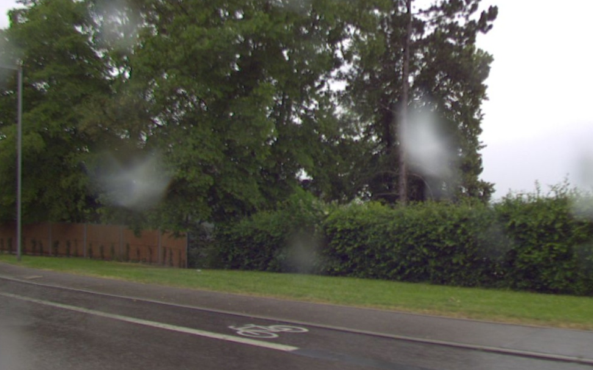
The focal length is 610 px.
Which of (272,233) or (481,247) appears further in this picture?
(272,233)

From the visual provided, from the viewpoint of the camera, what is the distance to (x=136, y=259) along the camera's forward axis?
32.4m

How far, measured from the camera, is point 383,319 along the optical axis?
1006 centimetres

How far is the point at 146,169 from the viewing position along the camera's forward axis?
20591 mm

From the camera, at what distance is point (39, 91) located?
34.8m

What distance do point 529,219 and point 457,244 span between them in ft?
6.77

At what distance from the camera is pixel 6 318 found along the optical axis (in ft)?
41.2

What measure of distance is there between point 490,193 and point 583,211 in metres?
22.2

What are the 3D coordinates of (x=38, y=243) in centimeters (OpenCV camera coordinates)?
(-1419, 321, 3567)

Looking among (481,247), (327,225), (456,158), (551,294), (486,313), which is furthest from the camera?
(456,158)

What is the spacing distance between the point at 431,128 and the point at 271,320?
2705 cm

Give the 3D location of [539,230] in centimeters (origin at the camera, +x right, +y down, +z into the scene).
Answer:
(574, 103, 1376)

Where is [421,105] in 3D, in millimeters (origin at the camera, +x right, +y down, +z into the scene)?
(7339, -4522, 35030)

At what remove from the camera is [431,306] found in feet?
37.0

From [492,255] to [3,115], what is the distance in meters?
29.9

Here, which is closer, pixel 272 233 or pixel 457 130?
pixel 272 233

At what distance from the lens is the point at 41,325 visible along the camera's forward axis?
11.4 metres

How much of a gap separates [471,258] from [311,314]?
6.06 m

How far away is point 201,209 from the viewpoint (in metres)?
21.4

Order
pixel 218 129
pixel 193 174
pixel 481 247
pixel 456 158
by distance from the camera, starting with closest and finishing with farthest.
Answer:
pixel 481 247, pixel 193 174, pixel 218 129, pixel 456 158

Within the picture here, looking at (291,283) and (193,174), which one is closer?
(291,283)

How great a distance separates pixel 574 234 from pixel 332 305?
5852mm

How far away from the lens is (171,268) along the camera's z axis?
3095 centimetres
